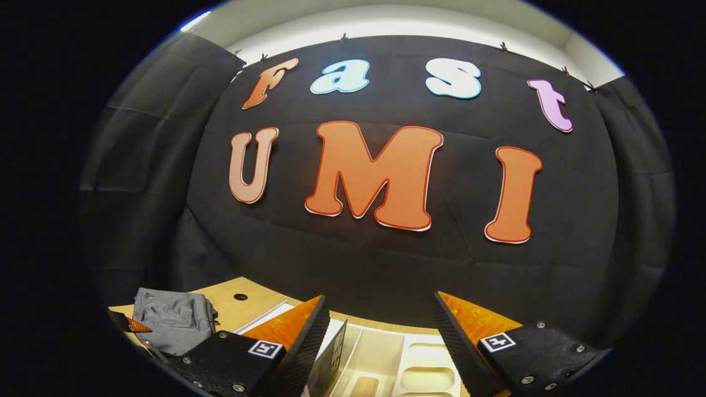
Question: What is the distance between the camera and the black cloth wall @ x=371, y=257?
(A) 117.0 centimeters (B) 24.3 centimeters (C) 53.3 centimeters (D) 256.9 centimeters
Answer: (C)

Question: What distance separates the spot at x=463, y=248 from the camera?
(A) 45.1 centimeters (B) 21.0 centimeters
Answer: (A)

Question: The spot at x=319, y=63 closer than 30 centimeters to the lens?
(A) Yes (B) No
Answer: (B)

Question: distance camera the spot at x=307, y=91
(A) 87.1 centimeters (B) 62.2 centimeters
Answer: (B)

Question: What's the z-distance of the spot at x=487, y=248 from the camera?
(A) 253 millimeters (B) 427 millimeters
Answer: (B)

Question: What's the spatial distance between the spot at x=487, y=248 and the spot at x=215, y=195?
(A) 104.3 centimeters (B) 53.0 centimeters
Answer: (A)

